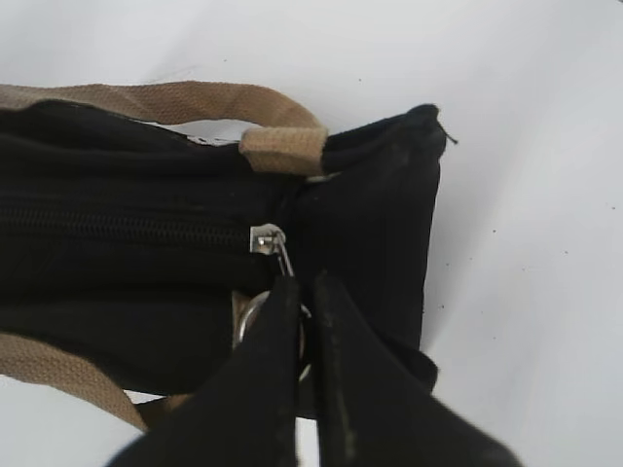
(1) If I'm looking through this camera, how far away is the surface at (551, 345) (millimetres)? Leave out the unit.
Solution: 304
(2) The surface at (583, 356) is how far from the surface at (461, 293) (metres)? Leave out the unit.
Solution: 0.082
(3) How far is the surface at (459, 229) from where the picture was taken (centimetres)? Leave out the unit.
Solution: 31.6
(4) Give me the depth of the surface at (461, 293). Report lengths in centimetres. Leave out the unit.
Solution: 31.3
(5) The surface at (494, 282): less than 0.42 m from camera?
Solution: yes
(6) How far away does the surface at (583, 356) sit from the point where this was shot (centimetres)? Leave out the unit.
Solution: 30.2
